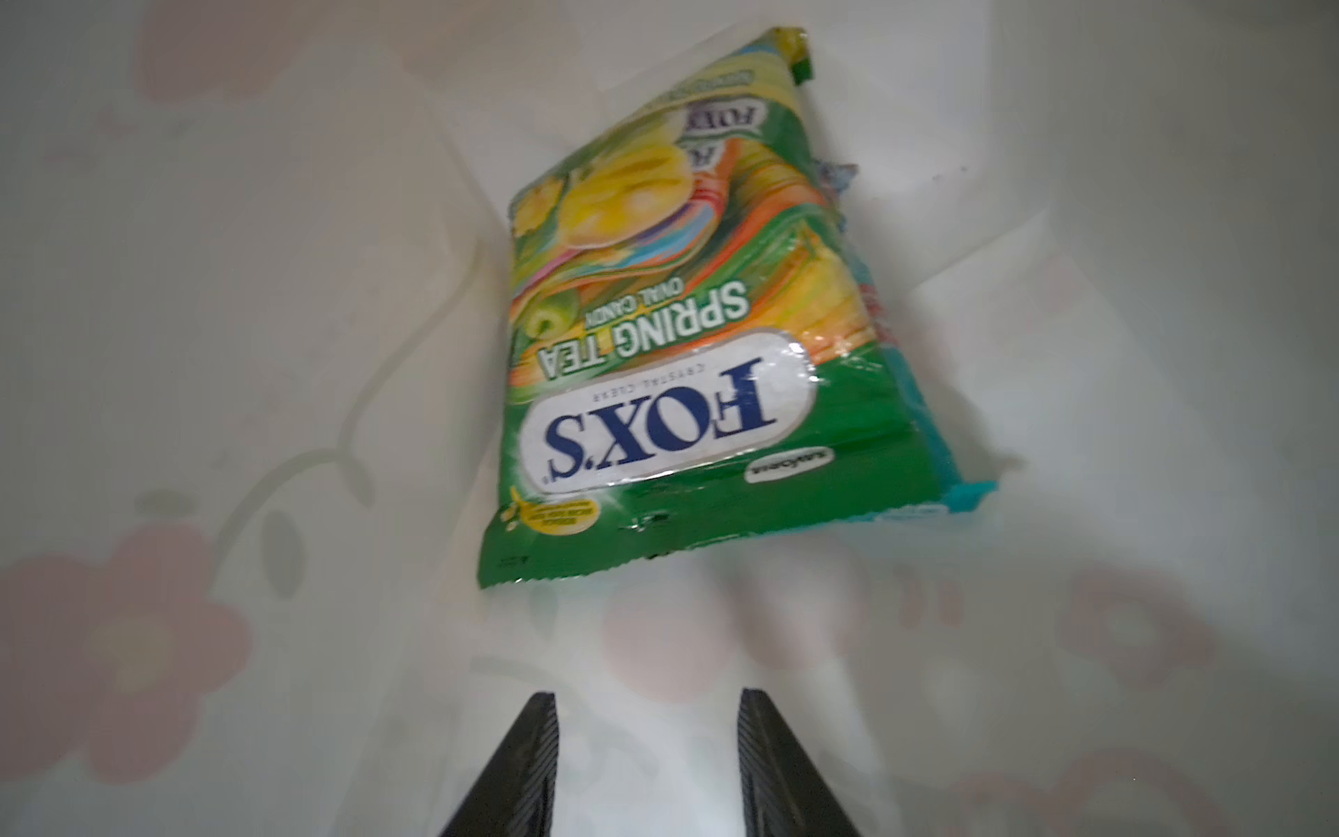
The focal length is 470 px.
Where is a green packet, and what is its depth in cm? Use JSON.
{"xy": [713, 408], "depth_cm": 14.1}
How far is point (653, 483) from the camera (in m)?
0.146
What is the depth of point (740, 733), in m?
0.093
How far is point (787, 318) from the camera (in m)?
0.136
